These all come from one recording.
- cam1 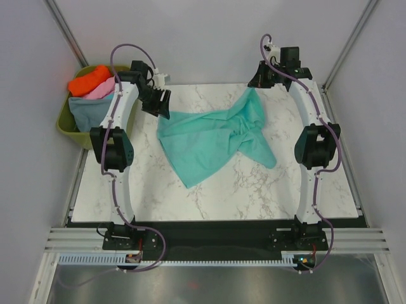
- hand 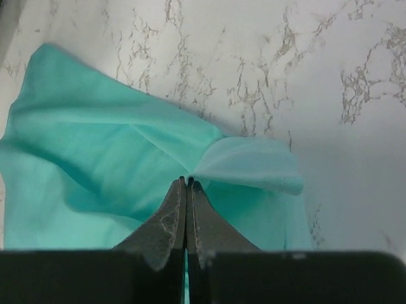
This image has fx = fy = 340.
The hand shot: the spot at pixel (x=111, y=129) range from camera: 418 millimeters.
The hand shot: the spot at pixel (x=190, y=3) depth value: 380 millimeters.
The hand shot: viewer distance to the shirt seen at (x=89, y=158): 431 millimeters.
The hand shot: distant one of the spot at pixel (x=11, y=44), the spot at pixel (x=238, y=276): The spot at pixel (x=11, y=44).
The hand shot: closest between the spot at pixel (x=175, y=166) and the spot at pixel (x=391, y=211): The spot at pixel (x=391, y=211).
